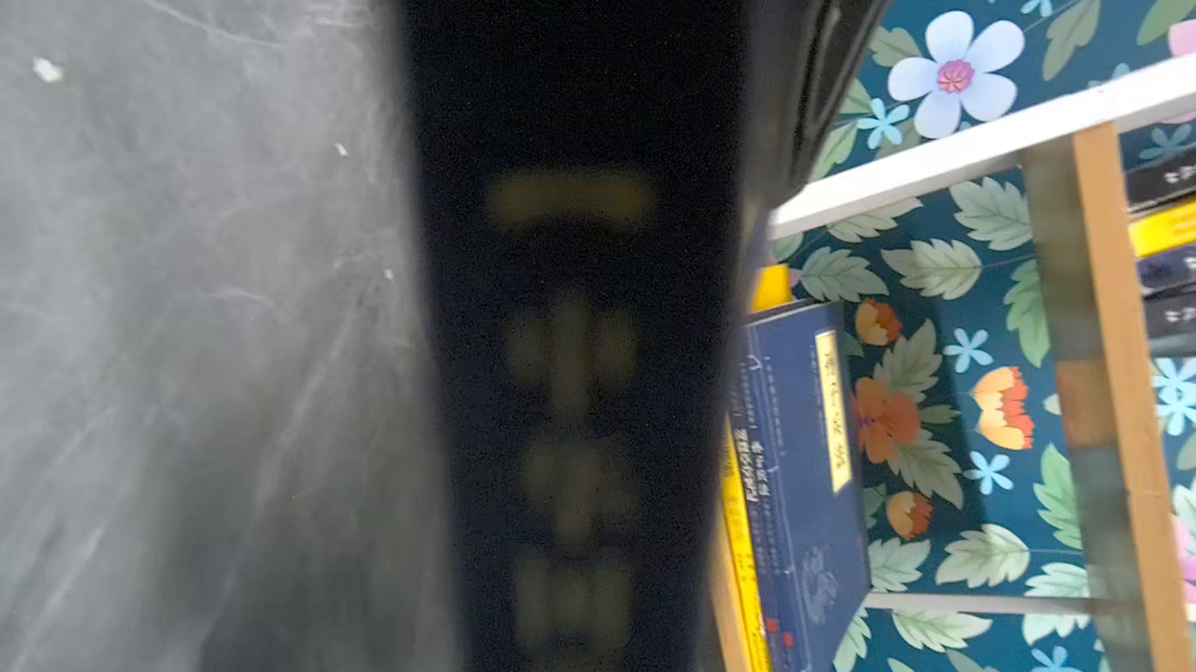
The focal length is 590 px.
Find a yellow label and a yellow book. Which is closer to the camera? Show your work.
Yellow label: at (829, 337), depth ≈ 36.4 cm
Yellow book: at (1161, 231), depth ≈ 20.4 cm
Comparison: 20.4 < 36.4
Closer: yellow book
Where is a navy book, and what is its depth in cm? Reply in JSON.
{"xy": [812, 537], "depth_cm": 32.4}
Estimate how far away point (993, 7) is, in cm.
45.3
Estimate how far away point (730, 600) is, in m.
0.309
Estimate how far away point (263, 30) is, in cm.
17.3
